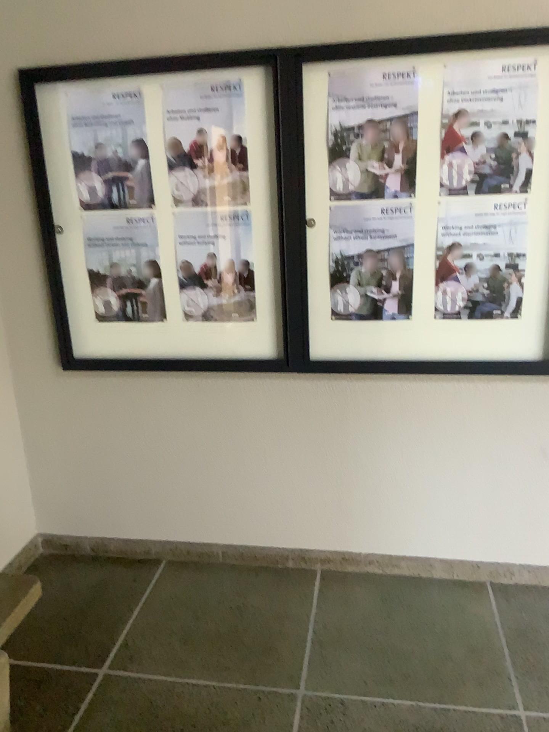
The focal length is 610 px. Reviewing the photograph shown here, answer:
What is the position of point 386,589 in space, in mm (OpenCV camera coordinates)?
(448, 918, 2418)

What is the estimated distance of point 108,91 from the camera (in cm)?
219

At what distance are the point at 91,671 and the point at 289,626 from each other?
70 cm

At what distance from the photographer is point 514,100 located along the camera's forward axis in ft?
6.51

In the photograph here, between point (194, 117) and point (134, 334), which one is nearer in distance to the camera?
point (194, 117)

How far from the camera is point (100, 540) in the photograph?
108 inches

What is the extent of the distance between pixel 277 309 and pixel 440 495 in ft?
3.24

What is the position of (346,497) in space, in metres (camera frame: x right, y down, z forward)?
(0.30, 0.57, 2.50)

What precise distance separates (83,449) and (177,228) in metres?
1.06

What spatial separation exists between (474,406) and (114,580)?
5.33ft

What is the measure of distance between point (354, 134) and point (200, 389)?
113 cm

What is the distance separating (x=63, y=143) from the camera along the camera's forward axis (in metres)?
2.27

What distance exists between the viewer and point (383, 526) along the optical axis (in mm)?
2510

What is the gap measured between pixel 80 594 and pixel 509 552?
1.74m

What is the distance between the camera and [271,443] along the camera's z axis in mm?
2492

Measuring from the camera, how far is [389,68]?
6.61 feet

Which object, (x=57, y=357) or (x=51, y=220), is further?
(x=57, y=357)

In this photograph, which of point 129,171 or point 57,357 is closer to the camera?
point 129,171

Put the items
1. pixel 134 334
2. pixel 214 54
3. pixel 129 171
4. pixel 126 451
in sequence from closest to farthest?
pixel 214 54 < pixel 129 171 < pixel 134 334 < pixel 126 451

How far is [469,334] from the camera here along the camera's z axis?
2238 millimetres

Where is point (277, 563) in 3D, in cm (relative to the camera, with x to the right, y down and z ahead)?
(2, 87, 259)

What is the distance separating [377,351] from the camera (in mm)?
2311

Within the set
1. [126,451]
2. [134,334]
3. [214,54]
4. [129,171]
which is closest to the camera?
[214,54]
